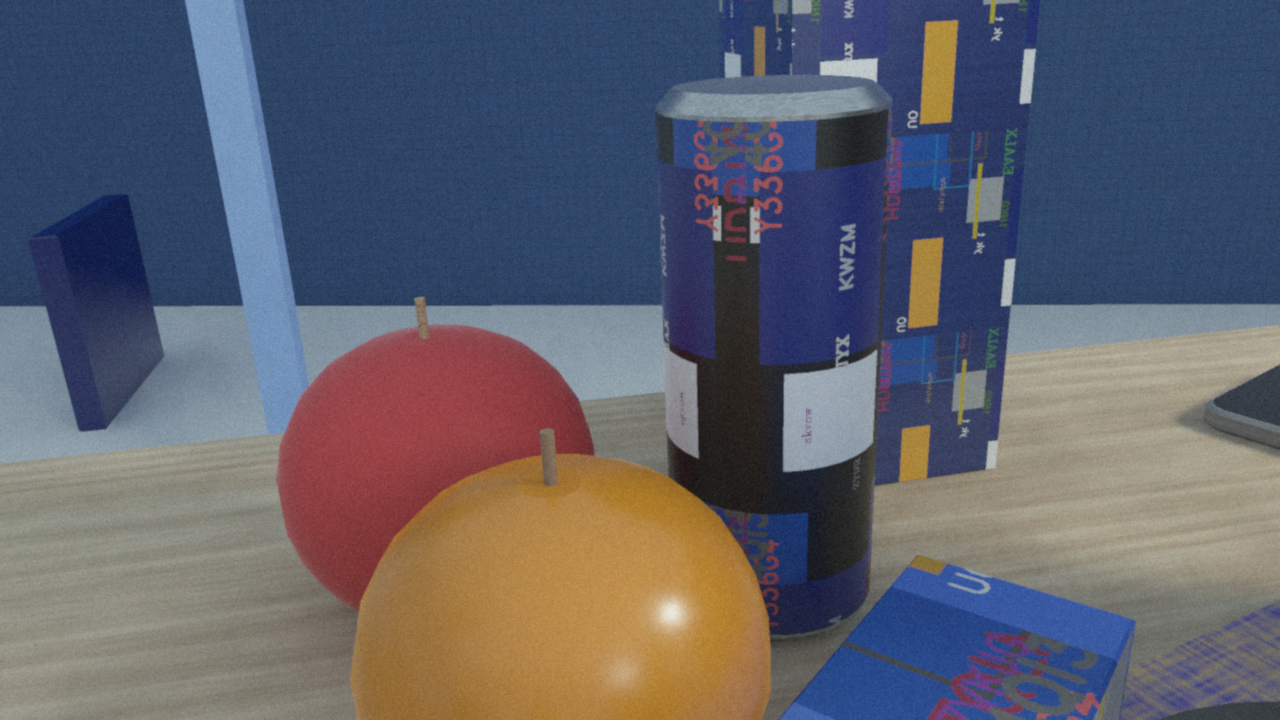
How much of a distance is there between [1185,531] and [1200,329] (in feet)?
7.295

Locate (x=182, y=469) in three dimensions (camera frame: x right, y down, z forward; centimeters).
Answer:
(-16.5, 4.0, 35.5)

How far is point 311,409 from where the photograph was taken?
0.774ft

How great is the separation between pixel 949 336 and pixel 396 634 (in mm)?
207

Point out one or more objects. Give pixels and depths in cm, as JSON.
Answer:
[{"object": "can", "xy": [778, 324], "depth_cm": 21.4}]

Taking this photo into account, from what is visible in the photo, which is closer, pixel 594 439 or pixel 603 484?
pixel 603 484

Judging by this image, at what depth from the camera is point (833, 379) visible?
221 millimetres

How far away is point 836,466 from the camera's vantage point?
0.229 m

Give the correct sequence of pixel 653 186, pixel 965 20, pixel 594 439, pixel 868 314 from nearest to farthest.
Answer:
pixel 868 314 < pixel 965 20 < pixel 594 439 < pixel 653 186

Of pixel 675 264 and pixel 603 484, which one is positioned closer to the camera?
pixel 603 484

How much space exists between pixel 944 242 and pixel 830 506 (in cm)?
10.6

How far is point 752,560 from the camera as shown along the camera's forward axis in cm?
23.6

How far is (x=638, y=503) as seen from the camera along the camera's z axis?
0.173 metres

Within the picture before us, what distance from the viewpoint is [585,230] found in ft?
8.217

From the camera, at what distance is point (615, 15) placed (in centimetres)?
231.0

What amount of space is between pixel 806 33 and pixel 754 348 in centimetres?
10.1

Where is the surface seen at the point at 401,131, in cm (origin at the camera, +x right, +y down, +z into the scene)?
(-60.0, -57.5, 247.3)

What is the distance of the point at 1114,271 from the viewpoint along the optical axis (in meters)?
2.376
